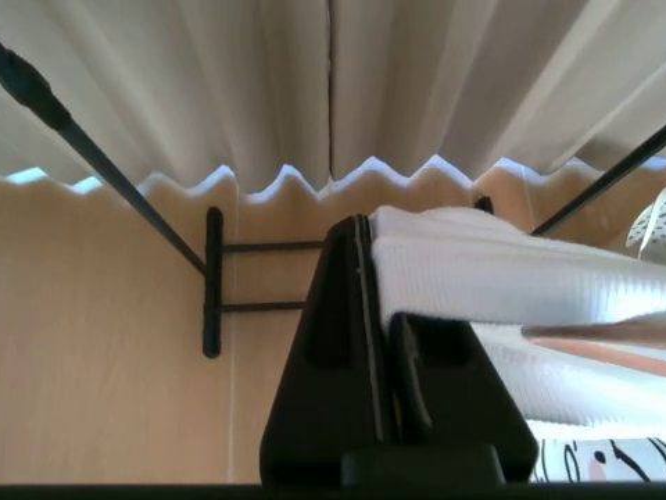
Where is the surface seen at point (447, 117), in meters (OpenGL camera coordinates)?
(0.279, 0.325, -1.104)

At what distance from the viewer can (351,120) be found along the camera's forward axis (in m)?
1.05

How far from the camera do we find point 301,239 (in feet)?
4.17

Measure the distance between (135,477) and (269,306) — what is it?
50.3 cm

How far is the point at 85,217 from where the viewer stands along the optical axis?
129.3 centimetres

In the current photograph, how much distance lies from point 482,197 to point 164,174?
91.0 cm

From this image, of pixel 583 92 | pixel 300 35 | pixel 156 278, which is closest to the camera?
pixel 300 35

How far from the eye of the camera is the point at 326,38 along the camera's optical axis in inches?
31.71

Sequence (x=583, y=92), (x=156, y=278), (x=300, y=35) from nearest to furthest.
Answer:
(x=300, y=35) → (x=583, y=92) → (x=156, y=278)

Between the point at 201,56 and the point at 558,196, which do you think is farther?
the point at 558,196

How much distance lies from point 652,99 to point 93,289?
145.6 centimetres

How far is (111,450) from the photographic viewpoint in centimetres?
106.8

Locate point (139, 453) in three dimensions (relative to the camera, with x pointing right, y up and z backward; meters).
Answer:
(-0.462, -0.485, -1.068)

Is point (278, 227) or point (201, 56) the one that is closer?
point (201, 56)

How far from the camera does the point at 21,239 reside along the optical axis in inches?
49.97

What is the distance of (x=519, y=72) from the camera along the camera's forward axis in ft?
3.03

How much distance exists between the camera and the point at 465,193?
1323 millimetres

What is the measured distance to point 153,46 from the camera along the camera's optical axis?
0.80 metres

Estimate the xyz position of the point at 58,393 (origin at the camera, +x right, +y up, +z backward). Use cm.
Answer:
(-68.4, -35.9, -111.7)

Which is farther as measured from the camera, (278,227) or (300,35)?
(278,227)

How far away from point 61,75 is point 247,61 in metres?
0.35

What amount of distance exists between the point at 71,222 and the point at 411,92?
3.294 ft

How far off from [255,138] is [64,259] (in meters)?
0.66
